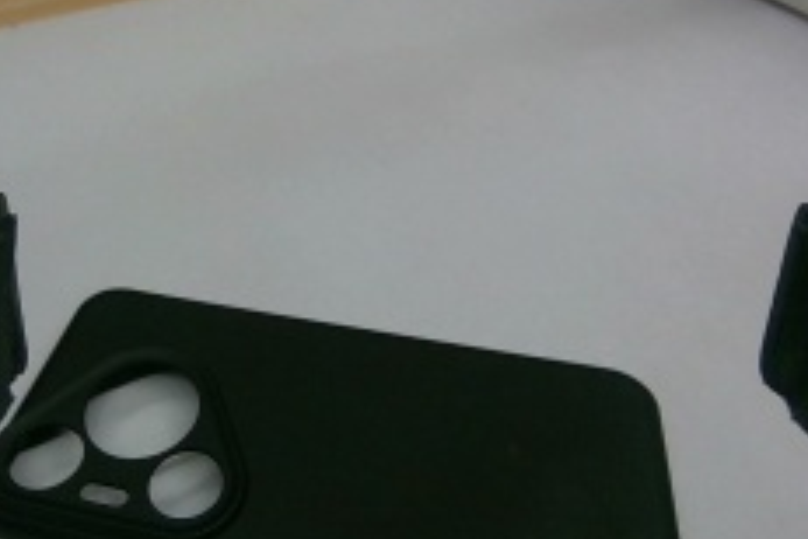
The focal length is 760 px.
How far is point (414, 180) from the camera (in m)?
0.288
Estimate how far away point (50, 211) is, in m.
0.269
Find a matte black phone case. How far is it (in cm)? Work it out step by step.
Position in the image: (369, 463)
Edge pixels: (20, 415), (675, 523)
Apparent size = √((675 − 20)² + (523 − 415)²) = 664 px
Real size ≈ 16.1 cm
Depth = focal length × real size ÷ apparent size = 760 × 16.1 ÷ 664 = 18.4 cm
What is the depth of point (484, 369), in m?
0.207
